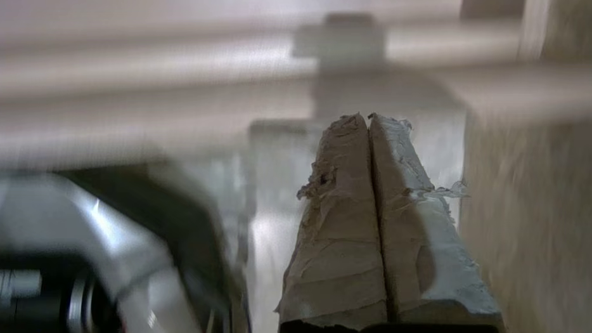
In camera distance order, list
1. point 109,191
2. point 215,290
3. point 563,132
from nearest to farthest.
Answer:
point 563,132
point 109,191
point 215,290

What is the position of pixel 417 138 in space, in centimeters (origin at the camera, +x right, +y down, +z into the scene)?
(21.8, -4.9, 71.9)

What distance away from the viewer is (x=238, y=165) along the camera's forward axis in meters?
0.748

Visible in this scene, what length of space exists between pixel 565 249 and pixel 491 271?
23.1 cm

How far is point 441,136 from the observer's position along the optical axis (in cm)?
72.2

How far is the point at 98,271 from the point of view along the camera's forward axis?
537 mm

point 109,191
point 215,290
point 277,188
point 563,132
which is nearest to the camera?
point 563,132

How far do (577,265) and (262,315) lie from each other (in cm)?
62.8

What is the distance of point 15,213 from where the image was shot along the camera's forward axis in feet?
1.621

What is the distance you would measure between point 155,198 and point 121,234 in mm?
123

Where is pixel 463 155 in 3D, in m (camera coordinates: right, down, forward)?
(0.307, -0.020, 0.727)

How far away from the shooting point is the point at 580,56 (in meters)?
0.384

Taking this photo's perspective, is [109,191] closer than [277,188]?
Yes

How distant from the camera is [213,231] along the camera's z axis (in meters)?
0.806

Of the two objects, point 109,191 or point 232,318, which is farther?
point 232,318

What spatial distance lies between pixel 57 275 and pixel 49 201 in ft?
0.357

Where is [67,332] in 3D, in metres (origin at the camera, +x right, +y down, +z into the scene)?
(-0.333, 0.243, 0.635)

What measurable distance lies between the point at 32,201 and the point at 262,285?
1.607 ft

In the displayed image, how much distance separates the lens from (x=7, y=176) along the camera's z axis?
49.4 centimetres

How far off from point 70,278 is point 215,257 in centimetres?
25.0

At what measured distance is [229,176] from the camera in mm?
755

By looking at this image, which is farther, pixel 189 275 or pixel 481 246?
pixel 481 246

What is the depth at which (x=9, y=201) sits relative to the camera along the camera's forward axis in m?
0.487
